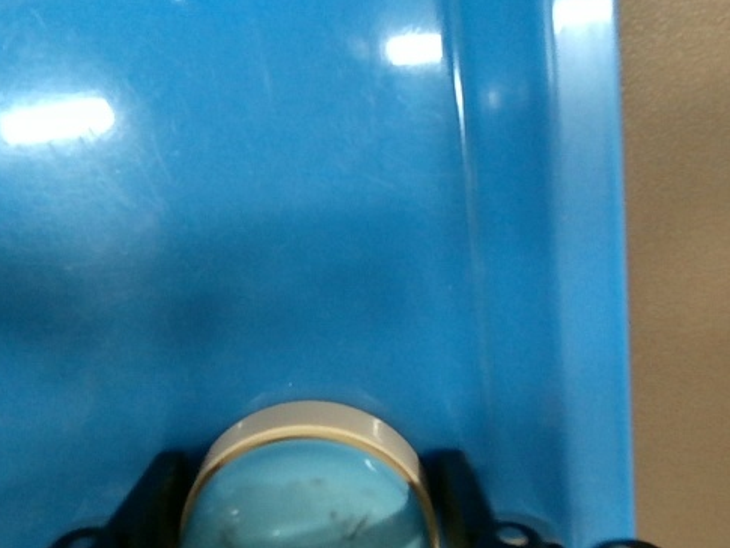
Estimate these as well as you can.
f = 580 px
The blue tray at [164, 122] is at a depth of 13.4 centimeters.
The camera is separated from the point at [56, 277] by 14.0 centimeters.
The vector from the blue tray at [164, 122] to the point at [374, 17] has a length of 5.4 centimeters.
Straight-line distance, the point at [316, 154] to the point at [89, 342]: 7.4 centimeters.
Straight-line distance, the point at [693, 45] to the point at [56, 277]: 16.2 centimeters.
Ranking the point at [693, 45] and the point at [587, 274] by depth, the farther comes out as the point at [693, 45].
The image puts the point at [471, 467] at a depth of 15.1 centimeters.
